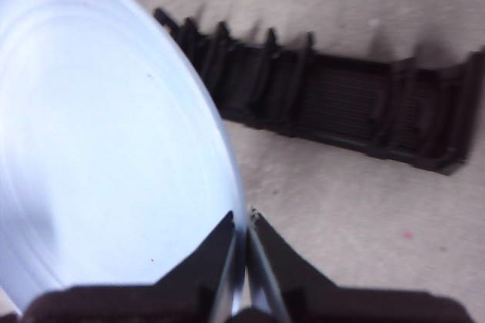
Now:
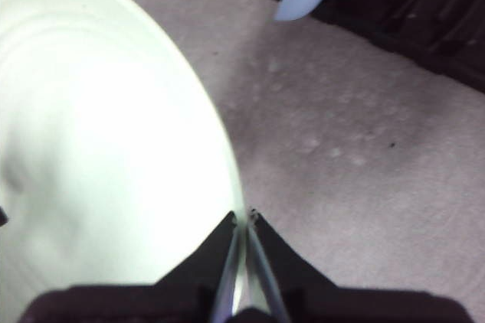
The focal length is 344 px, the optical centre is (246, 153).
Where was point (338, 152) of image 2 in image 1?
hidden
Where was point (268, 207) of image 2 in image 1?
hidden
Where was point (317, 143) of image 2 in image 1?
hidden
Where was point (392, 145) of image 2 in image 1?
[276, 192]
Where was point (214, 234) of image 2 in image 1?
on the gripper
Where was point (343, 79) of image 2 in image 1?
hidden
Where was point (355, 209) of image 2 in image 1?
hidden
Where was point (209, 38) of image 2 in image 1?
hidden
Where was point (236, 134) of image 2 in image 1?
hidden
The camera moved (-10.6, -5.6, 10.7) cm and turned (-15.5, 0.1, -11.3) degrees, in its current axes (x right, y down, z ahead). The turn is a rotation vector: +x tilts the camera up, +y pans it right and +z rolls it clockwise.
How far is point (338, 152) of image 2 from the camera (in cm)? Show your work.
In image 1: hidden, so can't triangulate
Estimated depth ≈ 36.0 cm
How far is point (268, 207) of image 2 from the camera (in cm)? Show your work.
In image 1: hidden, so can't triangulate
Estimated depth ≈ 38.3 cm
